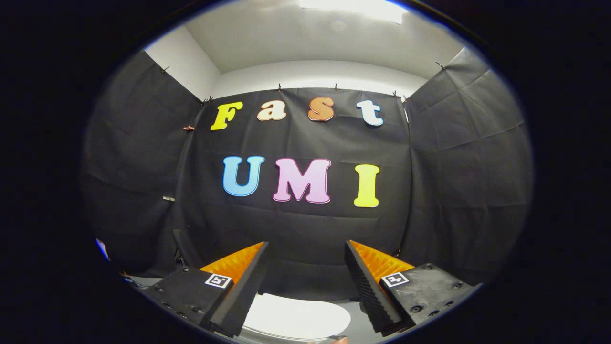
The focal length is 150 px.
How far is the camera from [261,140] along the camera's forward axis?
1039 millimetres

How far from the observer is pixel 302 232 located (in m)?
0.896

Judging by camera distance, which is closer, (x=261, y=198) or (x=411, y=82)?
(x=261, y=198)

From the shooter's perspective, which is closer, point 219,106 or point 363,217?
point 363,217

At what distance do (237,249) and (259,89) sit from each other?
1682 millimetres

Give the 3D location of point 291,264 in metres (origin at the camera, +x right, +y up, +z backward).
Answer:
(-0.125, -0.693, -0.868)

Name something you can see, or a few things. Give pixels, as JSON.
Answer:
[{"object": "pale ceiling", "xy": [305, 43]}, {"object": "smooth white oval toilet lid", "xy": [296, 317]}]

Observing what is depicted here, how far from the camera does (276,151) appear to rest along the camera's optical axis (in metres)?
1.011

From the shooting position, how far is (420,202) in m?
0.799

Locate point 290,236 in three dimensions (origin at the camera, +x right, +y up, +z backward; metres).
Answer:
(-0.123, -0.443, -0.897)

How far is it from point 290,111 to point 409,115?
0.982 metres

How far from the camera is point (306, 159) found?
0.975 metres

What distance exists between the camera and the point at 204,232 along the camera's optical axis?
3.014ft

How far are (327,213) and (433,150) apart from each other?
2.806 feet

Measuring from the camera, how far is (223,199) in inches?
37.81

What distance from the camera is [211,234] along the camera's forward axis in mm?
918

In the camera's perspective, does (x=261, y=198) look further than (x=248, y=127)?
No

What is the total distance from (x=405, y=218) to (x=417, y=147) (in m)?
0.580
